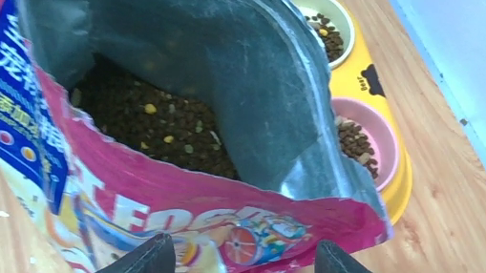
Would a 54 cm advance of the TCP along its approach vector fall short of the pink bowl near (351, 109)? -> No
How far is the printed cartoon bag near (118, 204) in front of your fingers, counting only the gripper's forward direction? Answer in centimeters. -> It's 3.8 cm.
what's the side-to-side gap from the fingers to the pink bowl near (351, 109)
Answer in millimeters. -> Around 117 mm right.
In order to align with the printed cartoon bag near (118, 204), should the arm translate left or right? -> Left, I think.
